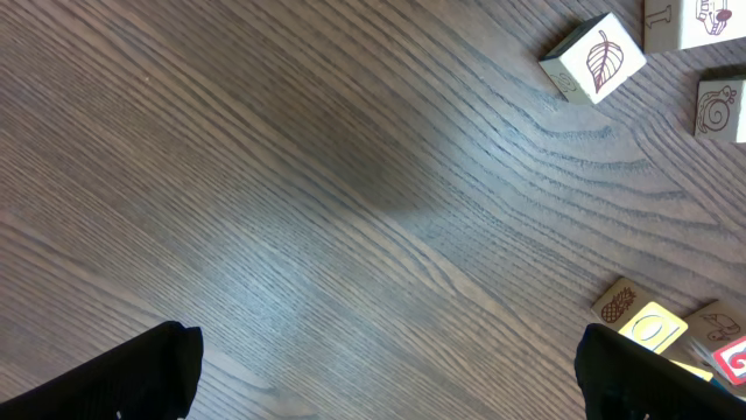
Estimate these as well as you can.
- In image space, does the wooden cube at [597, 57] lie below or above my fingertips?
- Above.
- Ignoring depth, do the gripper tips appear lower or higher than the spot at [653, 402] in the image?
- Higher.
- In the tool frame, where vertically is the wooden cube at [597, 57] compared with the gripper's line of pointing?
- Up by 5.9 centimeters.
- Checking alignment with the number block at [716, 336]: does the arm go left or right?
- Right.
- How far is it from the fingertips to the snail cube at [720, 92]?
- Around 22.0 centimeters.
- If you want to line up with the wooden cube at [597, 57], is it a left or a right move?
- Right.
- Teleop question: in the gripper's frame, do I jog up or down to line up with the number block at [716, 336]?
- Down.
